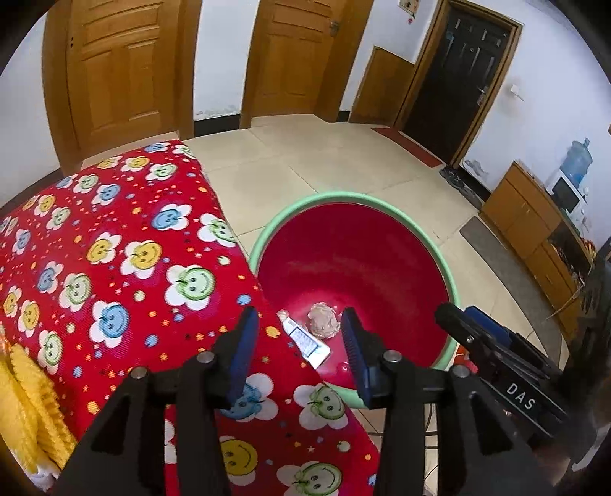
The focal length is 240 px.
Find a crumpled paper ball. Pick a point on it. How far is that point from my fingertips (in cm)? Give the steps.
Where the fingertips would meet: at (302, 313), depth ≈ 13.1 cm
Crumpled paper ball: at (323, 320), depth ≈ 40.2 cm
Forward = object depth - fingertip depth = 40.2 - 13.1 = 27.1 cm
Right of the fingertips ≈ 3.7 cm
Down from the fingertips ≈ 8.5 cm
Distance = √(forward² + right² + down²) = √(27.1² + 3.7² + 8.5²) = 28.6 cm
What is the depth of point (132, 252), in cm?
15.9
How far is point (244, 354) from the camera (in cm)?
8.6
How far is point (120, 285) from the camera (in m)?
0.141
